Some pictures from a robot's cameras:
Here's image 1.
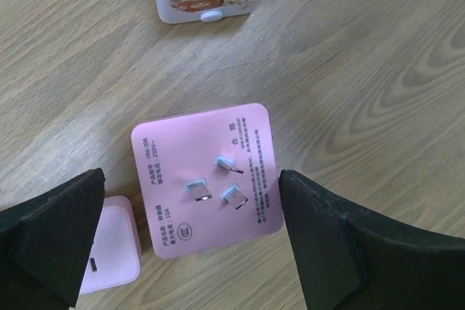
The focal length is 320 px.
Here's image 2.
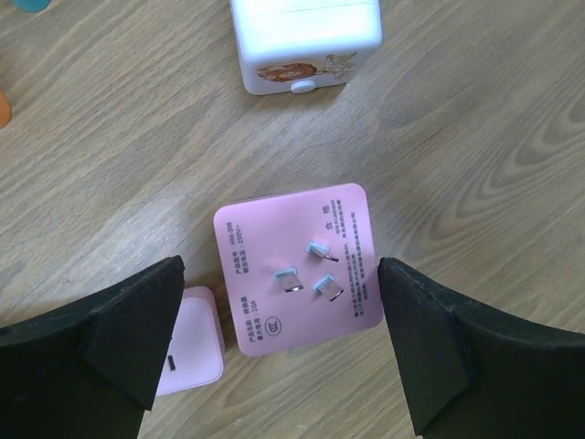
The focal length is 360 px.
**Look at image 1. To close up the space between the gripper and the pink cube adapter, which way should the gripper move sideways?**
left

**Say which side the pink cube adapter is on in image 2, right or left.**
left

